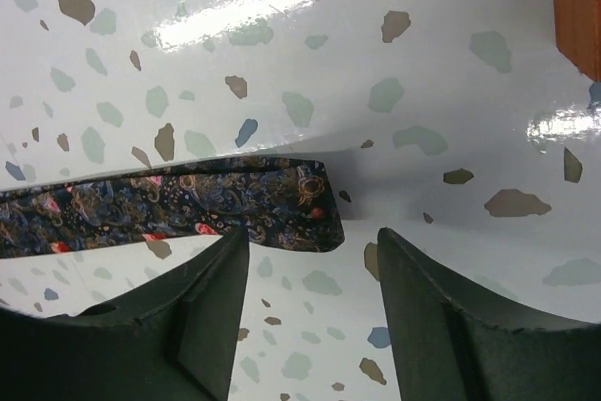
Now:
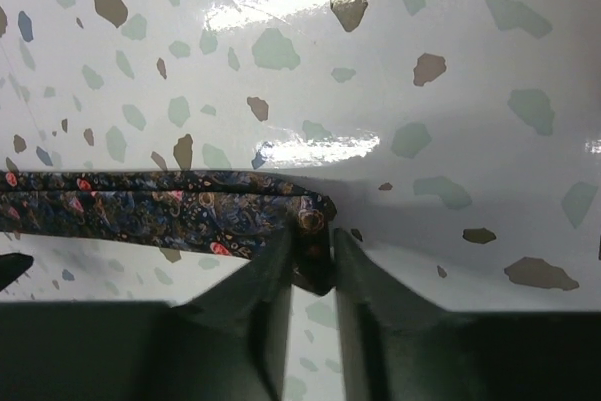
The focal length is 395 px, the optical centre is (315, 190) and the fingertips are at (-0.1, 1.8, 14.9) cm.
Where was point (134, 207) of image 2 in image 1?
[113, 196]
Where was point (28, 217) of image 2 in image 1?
out of view
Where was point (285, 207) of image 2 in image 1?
[278, 180]
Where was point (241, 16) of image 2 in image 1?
out of view
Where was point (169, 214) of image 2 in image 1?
[148, 200]
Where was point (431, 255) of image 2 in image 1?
[416, 204]
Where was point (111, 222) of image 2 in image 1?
[90, 216]
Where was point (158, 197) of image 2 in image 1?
[136, 183]
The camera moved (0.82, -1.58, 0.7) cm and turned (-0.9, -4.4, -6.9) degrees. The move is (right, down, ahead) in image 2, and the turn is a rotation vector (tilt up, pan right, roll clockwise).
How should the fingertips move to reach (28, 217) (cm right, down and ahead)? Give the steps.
Match in image 1: out of view, so can't triangulate
Depth ≈ 27.0 cm
Right of the camera ≈ -20.0 cm
Down from the camera ≈ 1.9 cm
Offset = (right, down, depth) - fingertips = (-20.0, 1.9, 27.0) - (-0.1, 1.8, 14.9) = (-19.9, 0.1, 12.1) cm
If I closed now, would that point be between the fingertips? no
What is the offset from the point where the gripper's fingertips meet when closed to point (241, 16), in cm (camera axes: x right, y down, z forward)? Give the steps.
Match in image 1: out of view, so can't triangulate
Depth ≈ 14.2 cm
Right of the camera = (x - centre x) * depth / focal length = (241 - 315) * 14.2 / 395 = -2.7 cm
Down from the camera = (y - centre y) * depth / focal length = (16 - 190) * 14.2 / 395 = -6.3 cm
Offset = (right, down, depth) - fingertips = (-2.7, -6.3, 14.2) - (-0.1, 1.8, 14.9) = (-2.6, -8.1, -0.7) cm
If I closed now, would that point be between the fingertips? no
